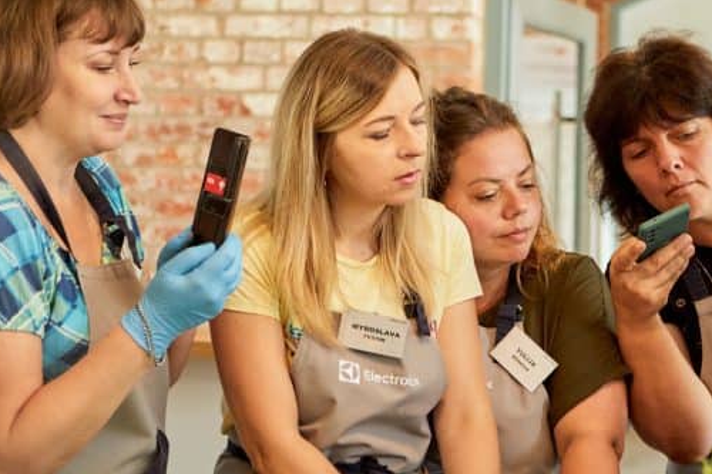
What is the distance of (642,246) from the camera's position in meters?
2.50

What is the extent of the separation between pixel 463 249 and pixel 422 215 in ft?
0.29

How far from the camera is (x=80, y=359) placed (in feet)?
7.43

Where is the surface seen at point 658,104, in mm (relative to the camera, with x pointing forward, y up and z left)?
(2782, 227, -518)

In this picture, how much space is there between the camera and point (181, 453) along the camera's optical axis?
14.9 feet

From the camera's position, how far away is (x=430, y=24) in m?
4.93

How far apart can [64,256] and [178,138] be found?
276cm

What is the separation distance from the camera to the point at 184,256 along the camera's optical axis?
7.14 ft

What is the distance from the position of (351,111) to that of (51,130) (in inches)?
17.5

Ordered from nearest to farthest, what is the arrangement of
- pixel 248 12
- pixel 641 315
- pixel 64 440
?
pixel 64 440
pixel 641 315
pixel 248 12

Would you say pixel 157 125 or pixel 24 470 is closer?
pixel 24 470

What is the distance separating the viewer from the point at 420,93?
2.53 meters

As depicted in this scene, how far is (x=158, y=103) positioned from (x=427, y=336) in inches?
109

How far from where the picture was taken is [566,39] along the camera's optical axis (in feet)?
18.0

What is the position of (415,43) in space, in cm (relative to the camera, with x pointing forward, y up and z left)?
(494, 58, -18)

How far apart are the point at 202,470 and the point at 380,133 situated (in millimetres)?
2259

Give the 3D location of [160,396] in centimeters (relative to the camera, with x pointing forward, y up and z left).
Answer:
(248, -24, 29)

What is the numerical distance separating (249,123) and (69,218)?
2639mm

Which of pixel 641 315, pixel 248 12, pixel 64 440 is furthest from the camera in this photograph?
pixel 248 12

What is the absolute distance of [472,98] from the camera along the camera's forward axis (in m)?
2.78

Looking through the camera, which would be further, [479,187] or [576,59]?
[576,59]

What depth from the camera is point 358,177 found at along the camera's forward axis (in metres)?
2.43
